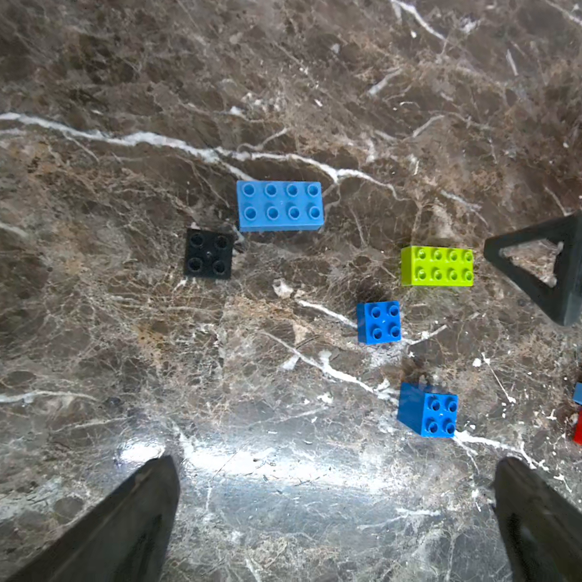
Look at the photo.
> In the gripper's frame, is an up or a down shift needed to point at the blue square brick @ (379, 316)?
down
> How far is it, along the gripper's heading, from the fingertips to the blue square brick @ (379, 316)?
16.5 cm
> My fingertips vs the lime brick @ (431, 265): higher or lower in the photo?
lower
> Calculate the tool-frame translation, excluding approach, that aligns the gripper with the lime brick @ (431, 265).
right by 8.7 cm and down by 2.2 cm
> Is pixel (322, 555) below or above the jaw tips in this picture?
below
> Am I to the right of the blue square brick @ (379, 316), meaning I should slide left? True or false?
false
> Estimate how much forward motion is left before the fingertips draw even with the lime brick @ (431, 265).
20.1 cm
